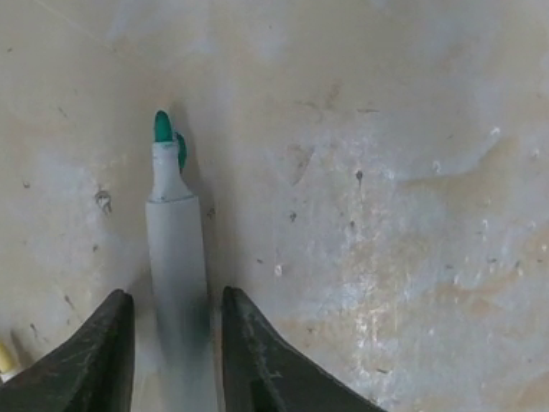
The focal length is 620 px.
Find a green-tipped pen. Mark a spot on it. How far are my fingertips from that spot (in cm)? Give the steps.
Where the fingertips would meet: pixel (179, 304), depth ≈ 14.9 cm
Green-tipped pen: pixel (171, 228), depth ≈ 14.5 cm
Ahead = object depth − fingertip depth = 14.5 − 14.9 = -0.4 cm
Right of the fingertips ≈ -0.2 cm
Down from the fingertips ≈ -1.8 cm
Total distance = √(ahead² + right² + down²) = √((-0.4)² + (-0.2)² + (-1.8)²) = 1.9 cm
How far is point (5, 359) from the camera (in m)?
0.151
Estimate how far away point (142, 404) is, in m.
0.156
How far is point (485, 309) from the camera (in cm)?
15.0
